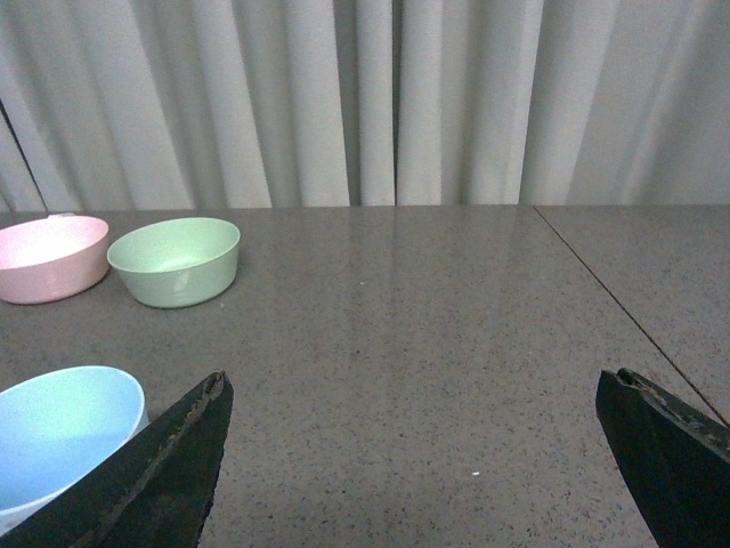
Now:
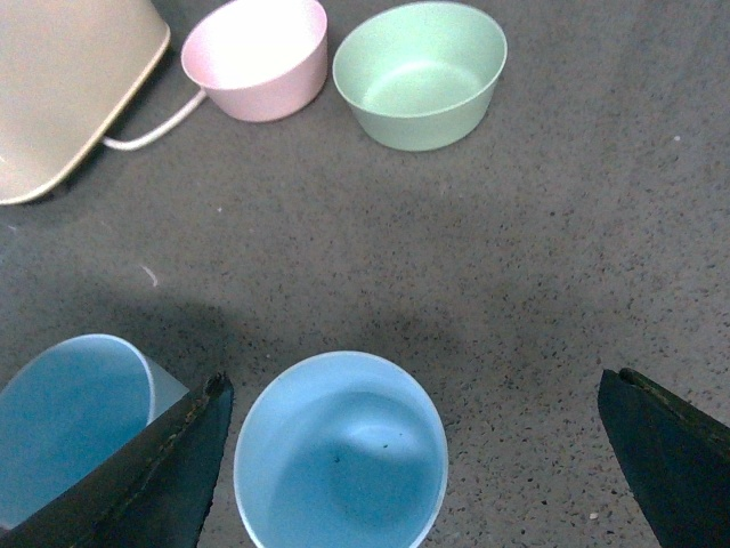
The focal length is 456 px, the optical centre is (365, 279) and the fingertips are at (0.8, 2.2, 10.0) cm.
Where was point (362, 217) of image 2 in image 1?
[125, 353]
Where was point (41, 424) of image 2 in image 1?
out of view
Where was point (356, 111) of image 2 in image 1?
[124, 277]
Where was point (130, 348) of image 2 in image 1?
out of view
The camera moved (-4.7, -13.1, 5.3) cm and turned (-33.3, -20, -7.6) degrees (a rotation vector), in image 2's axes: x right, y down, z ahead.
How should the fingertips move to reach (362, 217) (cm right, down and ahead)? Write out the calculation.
Same point in image 1: (125, 353)
Lens distortion: small
Without the rotation = (125, 353) rotated by (33.3, 20, 7.6) degrees = (304, 58)
Parallax in y = 58 − 217 = -159 px
Pixels from centre = 58 − 279 = -221 px
Depth = (focal length × move down − pixels from centre × move ahead) / parallax = (456 × (-13.1) − (-221) × 5.3) / (-159) = (-5973.6 − (-1171.3)) / (-159) = -4802.3 / (-159) = 30.2 cm
Right of the camera = (x − centre x) × depth / focal length = (362 − 365) × 30.2 / 456 = -0.2 cm
Down from the camera = (y − centre y) × depth / focal length = (217 − 279) × 30.2 / 456 = -4.1 cm
From the fingertips = (right, down, depth) − fingertips = (-0.2, -4.1, 30.2) − (0.8, 2.2, 10.0) = (-1.0, -6.3, 20.2) cm
Between the fingers? no
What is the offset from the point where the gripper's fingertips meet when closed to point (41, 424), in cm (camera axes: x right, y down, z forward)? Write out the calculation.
Same point in image 1: out of view, so can't triangulate
Depth by eye ≈ 20.2 cm
Right of the camera ≈ -14.6 cm
Down from the camera ≈ 6.5 cm
From the fingertips = (right, down, depth) − fingertips = (-14.6, 6.5, 20.2) − (0.8, 2.2, 10.0) = (-15.4, 4.3, 10.2) cm
Between the fingers? no
